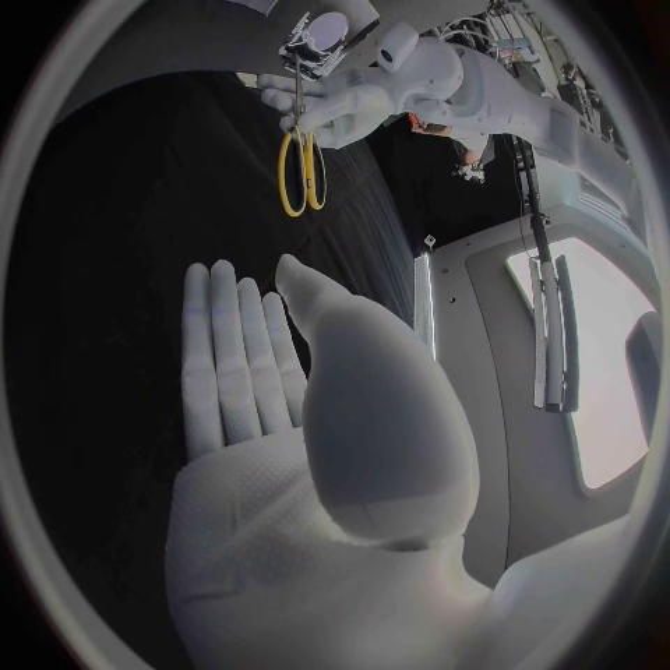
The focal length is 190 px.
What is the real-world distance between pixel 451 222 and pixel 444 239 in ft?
0.777

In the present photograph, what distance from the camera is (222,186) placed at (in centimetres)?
44.0

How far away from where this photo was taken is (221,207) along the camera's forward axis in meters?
0.436

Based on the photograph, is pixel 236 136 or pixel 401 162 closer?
pixel 236 136

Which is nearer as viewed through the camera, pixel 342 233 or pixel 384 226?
pixel 342 233

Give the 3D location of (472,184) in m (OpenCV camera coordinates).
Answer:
(1.885, -1.584, 1.759)

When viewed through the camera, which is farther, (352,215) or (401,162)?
(401,162)

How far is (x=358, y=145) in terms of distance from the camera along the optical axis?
5.057ft

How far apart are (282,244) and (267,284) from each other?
0.471ft

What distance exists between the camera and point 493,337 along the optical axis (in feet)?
4.173

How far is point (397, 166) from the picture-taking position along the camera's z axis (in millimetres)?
1968

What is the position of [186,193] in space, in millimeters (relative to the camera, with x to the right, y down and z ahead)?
(-375, -297, 354)

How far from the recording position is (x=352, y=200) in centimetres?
113.8

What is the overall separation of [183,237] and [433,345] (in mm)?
1835

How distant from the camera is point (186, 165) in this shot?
34.8cm

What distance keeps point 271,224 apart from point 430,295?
1.976 m

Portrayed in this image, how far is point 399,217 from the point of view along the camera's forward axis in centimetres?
236.8
